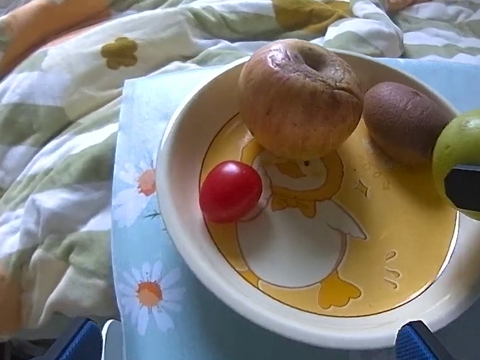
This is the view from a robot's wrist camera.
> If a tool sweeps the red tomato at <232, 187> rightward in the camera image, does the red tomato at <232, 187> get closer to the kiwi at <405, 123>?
yes
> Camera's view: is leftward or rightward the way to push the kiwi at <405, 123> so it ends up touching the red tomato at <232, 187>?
leftward
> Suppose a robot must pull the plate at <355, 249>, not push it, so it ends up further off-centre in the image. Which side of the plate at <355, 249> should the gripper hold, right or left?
right
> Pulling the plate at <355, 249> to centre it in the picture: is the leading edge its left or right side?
left
